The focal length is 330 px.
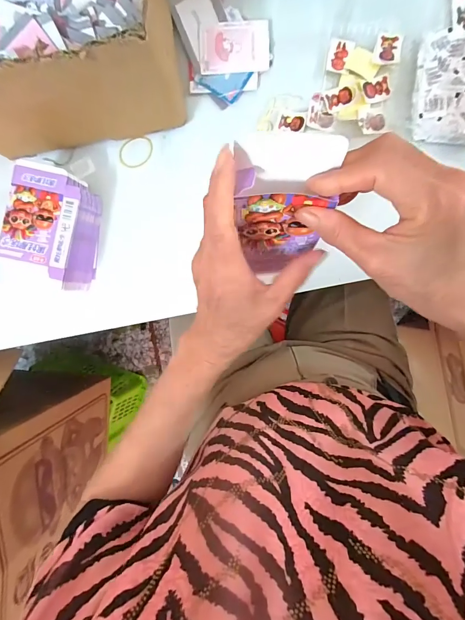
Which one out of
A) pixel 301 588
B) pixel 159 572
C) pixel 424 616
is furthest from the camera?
pixel 159 572

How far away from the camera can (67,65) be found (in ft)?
1.00

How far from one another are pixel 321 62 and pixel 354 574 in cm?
52.5

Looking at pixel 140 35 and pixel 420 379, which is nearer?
pixel 140 35

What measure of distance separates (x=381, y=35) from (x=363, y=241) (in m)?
0.37

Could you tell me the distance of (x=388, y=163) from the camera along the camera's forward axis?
0.573 feet

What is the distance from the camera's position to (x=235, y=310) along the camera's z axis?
25.2cm

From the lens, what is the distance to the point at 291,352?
0.47 meters

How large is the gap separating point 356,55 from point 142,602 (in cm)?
57.9

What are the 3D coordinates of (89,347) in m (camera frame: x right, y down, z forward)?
(-0.484, 0.128, 1.130)

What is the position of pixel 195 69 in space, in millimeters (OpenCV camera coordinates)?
(-48, -314, 436)

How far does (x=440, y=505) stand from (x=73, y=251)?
444 mm

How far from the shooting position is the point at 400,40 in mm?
410

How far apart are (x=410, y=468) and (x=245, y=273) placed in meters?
0.19

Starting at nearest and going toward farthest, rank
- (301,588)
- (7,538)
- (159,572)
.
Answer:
(301,588) < (159,572) < (7,538)

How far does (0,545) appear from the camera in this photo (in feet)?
1.68

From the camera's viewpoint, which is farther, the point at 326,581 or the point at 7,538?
the point at 7,538

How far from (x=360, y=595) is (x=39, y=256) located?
0.44 metres

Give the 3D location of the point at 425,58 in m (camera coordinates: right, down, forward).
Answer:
(0.236, -0.308, 0.408)

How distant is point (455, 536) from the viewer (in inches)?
7.76

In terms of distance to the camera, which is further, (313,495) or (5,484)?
(5,484)

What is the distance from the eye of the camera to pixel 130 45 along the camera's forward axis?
0.29 metres

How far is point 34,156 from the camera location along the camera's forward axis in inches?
17.89
